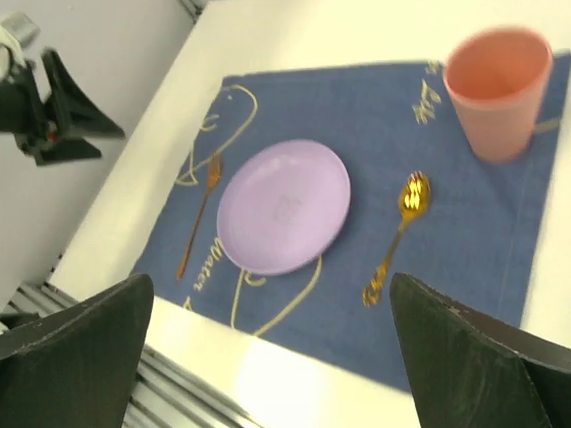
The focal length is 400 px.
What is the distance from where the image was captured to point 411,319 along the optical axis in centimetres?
12.8

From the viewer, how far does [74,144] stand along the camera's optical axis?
523 millimetres

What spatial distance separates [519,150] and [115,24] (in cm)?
78.8

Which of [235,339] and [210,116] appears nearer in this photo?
[235,339]

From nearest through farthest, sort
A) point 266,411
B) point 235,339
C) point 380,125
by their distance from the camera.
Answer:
point 266,411
point 235,339
point 380,125

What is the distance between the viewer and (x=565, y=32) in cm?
49.0

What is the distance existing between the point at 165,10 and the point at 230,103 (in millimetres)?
370

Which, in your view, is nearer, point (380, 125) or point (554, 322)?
point (554, 322)

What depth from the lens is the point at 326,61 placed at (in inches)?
25.84

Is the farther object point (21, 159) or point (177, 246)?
point (21, 159)

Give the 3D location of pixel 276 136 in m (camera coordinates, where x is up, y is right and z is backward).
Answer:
(0.122, -0.014, -0.631)

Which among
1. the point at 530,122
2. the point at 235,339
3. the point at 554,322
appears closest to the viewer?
the point at 554,322

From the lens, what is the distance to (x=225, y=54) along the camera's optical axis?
79.9 centimetres

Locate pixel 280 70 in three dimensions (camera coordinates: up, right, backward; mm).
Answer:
(247, -8, -697)

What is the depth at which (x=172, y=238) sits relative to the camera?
0.637 meters

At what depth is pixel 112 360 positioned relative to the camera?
11.1cm

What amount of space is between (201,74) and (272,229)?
0.424 metres

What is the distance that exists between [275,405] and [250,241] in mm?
216

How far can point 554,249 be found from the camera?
0.391 m

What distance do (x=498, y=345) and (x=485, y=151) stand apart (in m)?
0.407

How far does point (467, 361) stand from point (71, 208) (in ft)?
2.915

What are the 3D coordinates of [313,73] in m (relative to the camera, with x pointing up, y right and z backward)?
(0.226, 0.045, -0.652)

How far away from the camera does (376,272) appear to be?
0.460 meters
